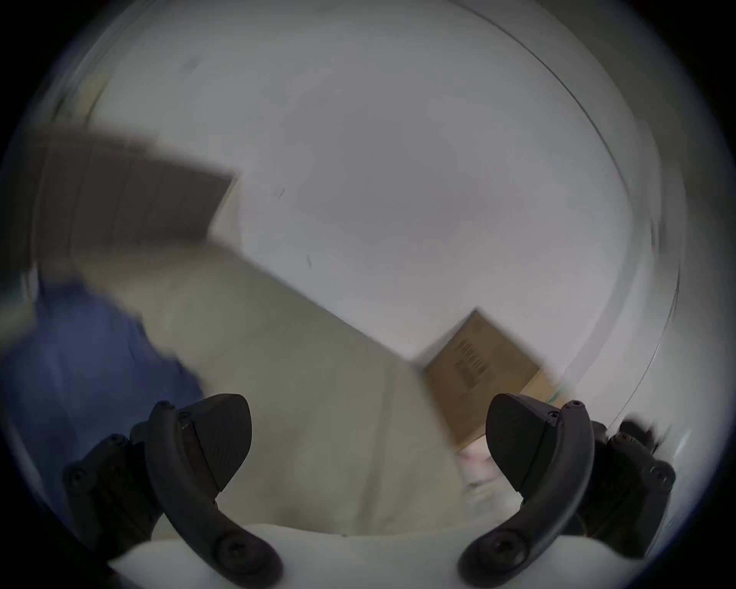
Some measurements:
Q: Find the distance between the spot at (387, 147) and the spot at (262, 241). Answer in mm.
A: 790
Q: Work out how far the spot at (411, 373) is from the spot at (209, 278). Answer in mm.
A: 1064
Q: What's the range from the camera to the spot at (262, 241) (mm)?
A: 1019
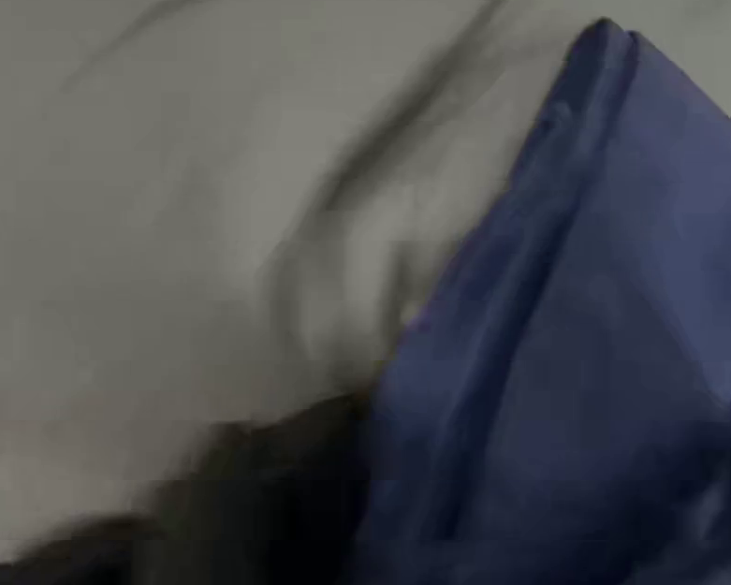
Q: Find the distance between the spot at (397, 268) and the spot at (586, 151). Answer in mm.
A: 53
Q: Work out how far the spot at (170, 232) is from the spot at (649, 29). Answer in mm.
A: 146
Q: What's the range from the camera to the spot at (381, 223) (mm)?
A: 107
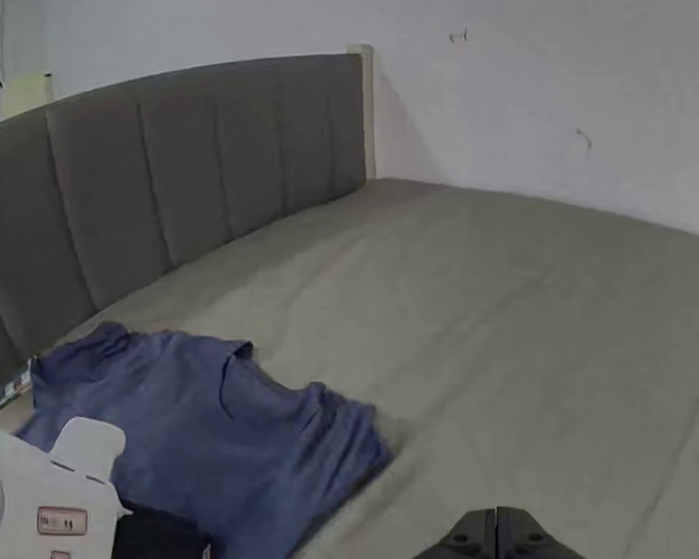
Q: Find the distance between the spot at (321, 85) and the spot at (450, 558). Answer in mm.
A: 1069
Q: Work out how far the spot at (537, 342) is from the spot at (173, 400). Answer in mm.
A: 419
Q: What's the range from the camera to the spot at (222, 329) (mm)?
A: 576
